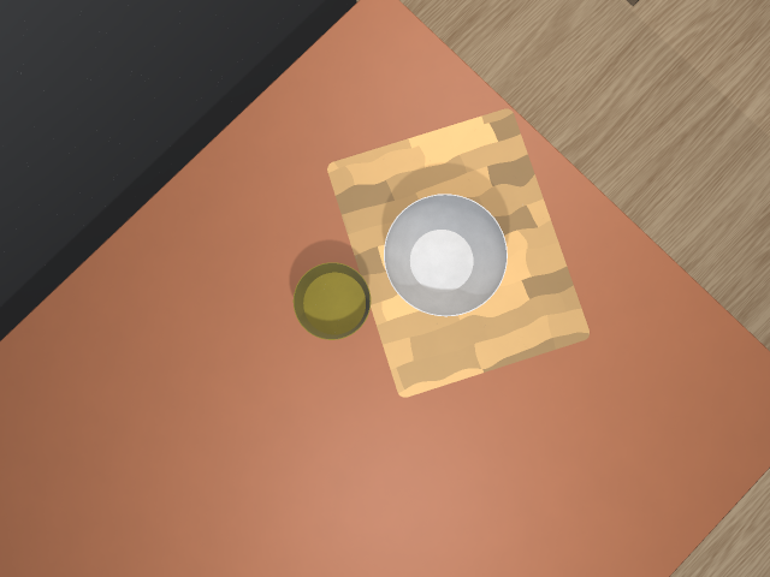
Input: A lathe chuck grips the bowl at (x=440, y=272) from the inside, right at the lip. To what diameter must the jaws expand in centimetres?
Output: 19.4
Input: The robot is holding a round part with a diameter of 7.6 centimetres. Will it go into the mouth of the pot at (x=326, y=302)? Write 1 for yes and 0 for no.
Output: 1
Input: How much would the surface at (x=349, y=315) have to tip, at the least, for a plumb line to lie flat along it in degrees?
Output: 90
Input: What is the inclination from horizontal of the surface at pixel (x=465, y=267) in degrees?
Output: 1
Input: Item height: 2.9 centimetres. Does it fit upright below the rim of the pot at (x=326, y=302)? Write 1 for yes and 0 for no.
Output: 1
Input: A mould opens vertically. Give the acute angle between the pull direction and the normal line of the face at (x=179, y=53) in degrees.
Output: 90
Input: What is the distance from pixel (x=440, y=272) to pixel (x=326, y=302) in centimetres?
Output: 20.0
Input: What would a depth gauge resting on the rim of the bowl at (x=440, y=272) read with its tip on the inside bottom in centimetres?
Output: 7.0
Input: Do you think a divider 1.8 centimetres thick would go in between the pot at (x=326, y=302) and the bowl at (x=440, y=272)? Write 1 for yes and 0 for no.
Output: 1
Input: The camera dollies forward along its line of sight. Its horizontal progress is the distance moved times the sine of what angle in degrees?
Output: 6
